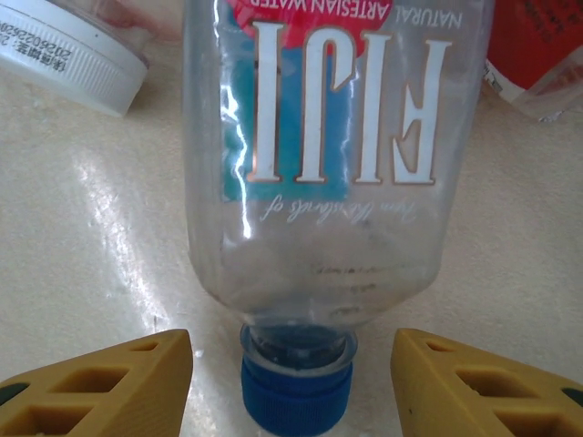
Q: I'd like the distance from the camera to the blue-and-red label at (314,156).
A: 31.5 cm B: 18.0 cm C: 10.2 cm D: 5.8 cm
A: D: 5.8 cm
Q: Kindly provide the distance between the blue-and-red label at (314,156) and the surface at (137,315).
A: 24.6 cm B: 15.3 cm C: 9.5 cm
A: C: 9.5 cm
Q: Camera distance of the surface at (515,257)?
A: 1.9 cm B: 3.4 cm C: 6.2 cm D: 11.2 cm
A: D: 11.2 cm
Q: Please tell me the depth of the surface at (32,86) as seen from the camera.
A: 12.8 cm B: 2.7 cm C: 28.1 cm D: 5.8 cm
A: A: 12.8 cm
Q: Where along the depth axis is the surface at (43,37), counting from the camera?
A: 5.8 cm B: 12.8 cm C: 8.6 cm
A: C: 8.6 cm
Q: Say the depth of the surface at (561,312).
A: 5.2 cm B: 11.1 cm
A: B: 11.1 cm
